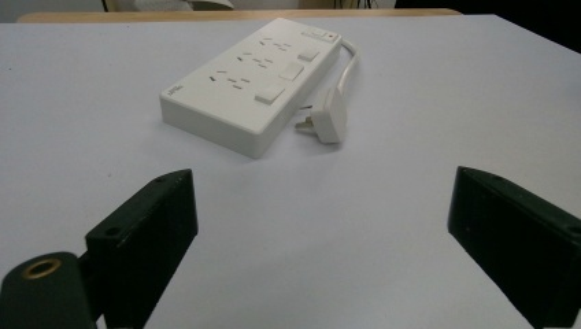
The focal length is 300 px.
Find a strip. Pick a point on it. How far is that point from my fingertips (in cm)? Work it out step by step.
Where the fingertips would meet: at (316, 184), depth ≈ 11.4 cm
Strip: at (254, 82), depth ≈ 24.8 cm
Forward = object depth - fingertip depth = 24.8 - 11.4 = 13.4 cm
Right of the fingertips ≈ -4.0 cm
Down from the fingertips ≈ -7.6 cm
Distance = sqrt(forward^2 + right^2 + down^2) = sqrt(13.4^2 + (-4.0)^2 + (-7.6)^2) = 15.9 cm
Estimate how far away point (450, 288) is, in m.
0.168
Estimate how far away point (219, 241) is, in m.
0.170
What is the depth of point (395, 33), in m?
0.448
